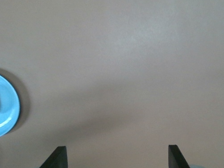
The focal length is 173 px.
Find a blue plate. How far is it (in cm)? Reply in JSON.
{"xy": [10, 111], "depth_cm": 48.4}
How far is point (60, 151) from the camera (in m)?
0.136
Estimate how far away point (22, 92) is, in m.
0.490
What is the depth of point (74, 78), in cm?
49.5
